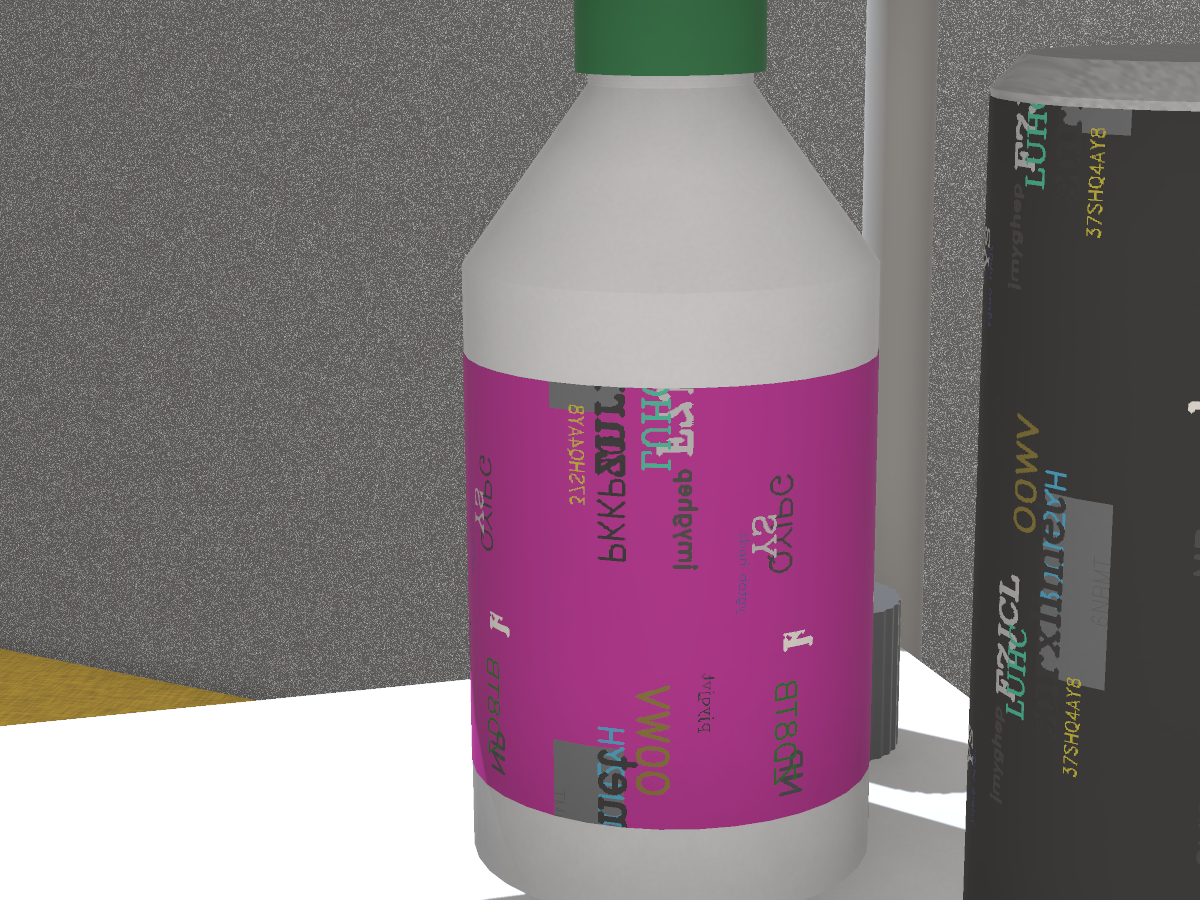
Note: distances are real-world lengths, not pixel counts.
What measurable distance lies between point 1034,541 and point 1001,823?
3.7 centimetres

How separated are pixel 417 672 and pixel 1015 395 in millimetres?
3081

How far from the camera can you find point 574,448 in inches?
12.64

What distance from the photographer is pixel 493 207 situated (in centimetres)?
306.2

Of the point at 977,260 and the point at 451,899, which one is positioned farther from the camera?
the point at 977,260

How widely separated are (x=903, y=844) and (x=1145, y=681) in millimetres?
122

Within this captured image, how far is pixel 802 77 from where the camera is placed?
2.791 m

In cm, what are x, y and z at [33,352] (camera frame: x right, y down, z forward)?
(-93.3, -16.1, 355.7)

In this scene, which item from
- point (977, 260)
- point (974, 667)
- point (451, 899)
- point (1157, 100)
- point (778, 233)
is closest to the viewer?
point (1157, 100)

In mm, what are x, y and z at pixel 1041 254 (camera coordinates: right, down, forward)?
(50, -22, 247)

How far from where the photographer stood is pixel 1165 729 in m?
0.248

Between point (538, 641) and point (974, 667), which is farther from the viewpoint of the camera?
point (538, 641)

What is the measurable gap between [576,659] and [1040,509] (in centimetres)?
9.7

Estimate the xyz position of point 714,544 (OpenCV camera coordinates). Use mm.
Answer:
(17, 14, 321)

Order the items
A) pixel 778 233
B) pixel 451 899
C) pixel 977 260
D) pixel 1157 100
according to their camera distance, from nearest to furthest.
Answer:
pixel 1157 100 → pixel 778 233 → pixel 451 899 → pixel 977 260

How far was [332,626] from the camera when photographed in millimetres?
3362

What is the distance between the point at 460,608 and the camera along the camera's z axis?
323.3 centimetres

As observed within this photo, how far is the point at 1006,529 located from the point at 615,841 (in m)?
0.101

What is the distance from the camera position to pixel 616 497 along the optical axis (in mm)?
320

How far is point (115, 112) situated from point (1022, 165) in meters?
3.259

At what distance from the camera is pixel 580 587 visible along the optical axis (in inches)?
12.81

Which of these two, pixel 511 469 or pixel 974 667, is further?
pixel 511 469

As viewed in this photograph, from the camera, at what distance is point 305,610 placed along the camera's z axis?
338.3cm
